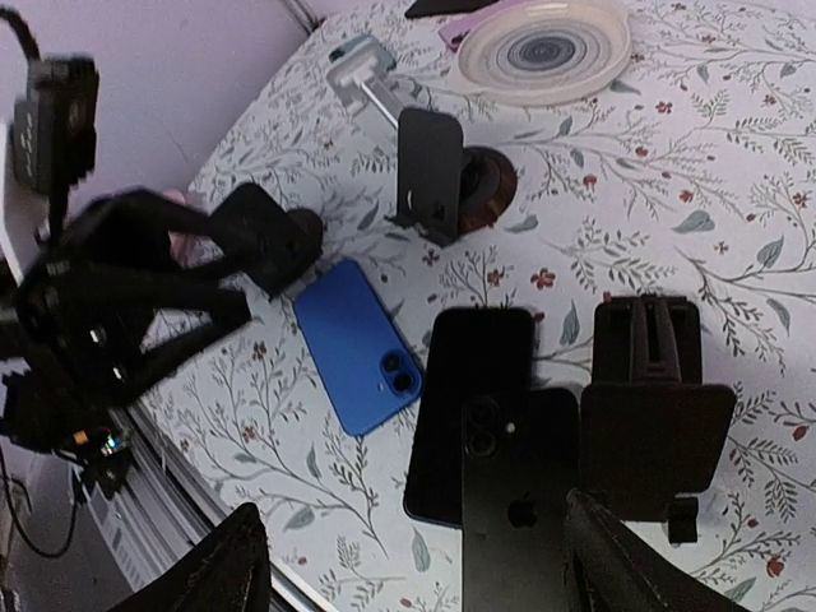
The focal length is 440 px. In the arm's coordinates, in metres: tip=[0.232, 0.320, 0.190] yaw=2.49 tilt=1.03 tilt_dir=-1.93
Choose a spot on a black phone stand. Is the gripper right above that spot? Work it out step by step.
Black phone stand: pixel (655, 426)
Where the gripper would land: (536, 521)
Error right in the picture ≈ 0.068 m
Error up in the picture ≈ 0.032 m
Picture right, in the arm's axes = (cos(yaw), sin(yaw)) = (cos(2.49), sin(2.49)) = (-0.795, 0.606)
Picture up, in the arm's axes = (-sin(yaw), cos(yaw)) = (-0.606, -0.795)
Move = error right × picture right + error up × picture up = 0.068 × (-0.795, 0.606) + 0.032 × (-0.606, -0.795) = (-0.073, 0.016) m
Goal = tip + move = (0.232, 0.320) + (-0.073, 0.016) = (0.159, 0.336) m
Distance to move = √((-0.073)² + 0.016²) = 0.075 m
Lined up (within 0.02 m)? 0.075 ≥ 0.02, so no
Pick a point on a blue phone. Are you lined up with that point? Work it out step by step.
Blue phone: pixel (370, 372)
Where the gripper would land: (536, 521)
Error right in the picture ≈ -0.109 m
Error up in the picture ≈ 0.113 m
Picture right, in the arm's axes = (cos(yaw), sin(yaw)) = (cos(2.49), sin(2.49)) = (-0.795, 0.606)
Picture up, in the arm's axes = (-sin(yaw), cos(yaw)) = (-0.606, -0.795)
Move = error right × picture right + error up × picture up = -0.109 × (-0.795, 0.606) + 0.113 × (-0.606, -0.795) = (0.018, -0.156) m
Goal = tip + move = (0.232, 0.320) + (0.018, -0.156) = (0.250, 0.164) m
Distance to move = √(0.018² + (-0.156)²) = 0.157 m
Lined up (within 0.02 m)? 0.157 ≥ 0.02, so no
